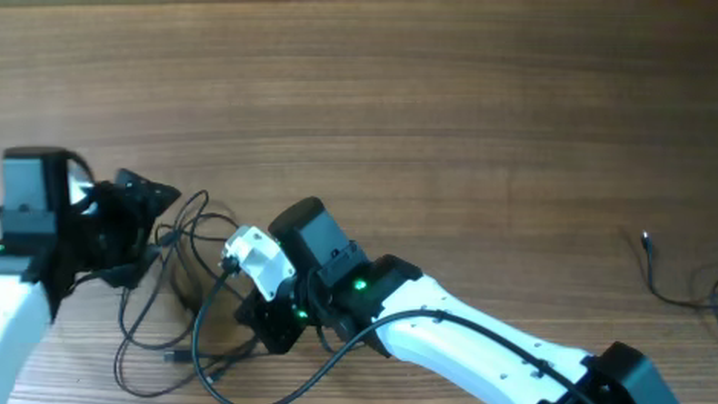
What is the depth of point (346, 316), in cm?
61.9
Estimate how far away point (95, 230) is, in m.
0.693
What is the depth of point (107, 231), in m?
0.704
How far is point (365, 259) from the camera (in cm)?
66.5
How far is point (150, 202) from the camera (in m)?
0.719
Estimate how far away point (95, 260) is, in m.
0.696
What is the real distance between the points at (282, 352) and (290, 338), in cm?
1.9
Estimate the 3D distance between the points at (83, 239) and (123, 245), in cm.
5.2
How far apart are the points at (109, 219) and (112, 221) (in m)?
0.003
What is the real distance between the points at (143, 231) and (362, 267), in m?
0.228
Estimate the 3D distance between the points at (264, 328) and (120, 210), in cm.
19.3
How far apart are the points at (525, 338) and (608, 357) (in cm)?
5.9
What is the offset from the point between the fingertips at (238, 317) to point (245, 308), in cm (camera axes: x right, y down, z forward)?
1.0, -1.3, -4.9
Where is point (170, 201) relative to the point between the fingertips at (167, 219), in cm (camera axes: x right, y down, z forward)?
1.2, -1.4, -6.9
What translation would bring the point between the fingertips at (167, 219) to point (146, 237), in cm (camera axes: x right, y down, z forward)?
-1.2, 2.6, -8.2
